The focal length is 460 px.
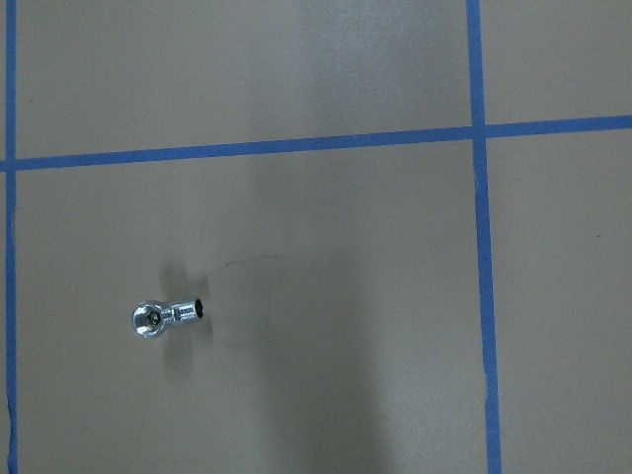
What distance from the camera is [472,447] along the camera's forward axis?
0.353 metres

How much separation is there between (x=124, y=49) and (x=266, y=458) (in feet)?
1.207

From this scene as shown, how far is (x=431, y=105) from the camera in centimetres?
36.5

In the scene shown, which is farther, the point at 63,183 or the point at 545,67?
the point at 63,183

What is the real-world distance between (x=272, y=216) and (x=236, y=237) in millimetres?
35

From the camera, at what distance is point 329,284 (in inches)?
14.59

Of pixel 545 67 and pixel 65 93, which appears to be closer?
pixel 545 67

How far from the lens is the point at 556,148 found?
0.352m

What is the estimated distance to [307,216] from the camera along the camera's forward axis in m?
0.374

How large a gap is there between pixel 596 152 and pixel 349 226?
7.80 inches

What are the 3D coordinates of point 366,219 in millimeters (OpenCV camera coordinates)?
(41, -13, 368)

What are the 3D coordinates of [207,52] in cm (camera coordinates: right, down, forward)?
(-9.2, -15.5, 38.8)

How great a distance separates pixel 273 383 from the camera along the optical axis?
14.72 inches

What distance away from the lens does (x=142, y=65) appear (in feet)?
1.295

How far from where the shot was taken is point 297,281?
1.226 feet

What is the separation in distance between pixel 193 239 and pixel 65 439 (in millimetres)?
208

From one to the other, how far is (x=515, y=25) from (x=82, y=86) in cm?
36.8

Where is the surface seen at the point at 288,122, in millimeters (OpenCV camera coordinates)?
(-23, -93, 378)

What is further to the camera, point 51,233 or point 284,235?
point 51,233

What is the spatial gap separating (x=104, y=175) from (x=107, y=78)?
0.279ft

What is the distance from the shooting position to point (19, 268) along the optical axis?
0.403m
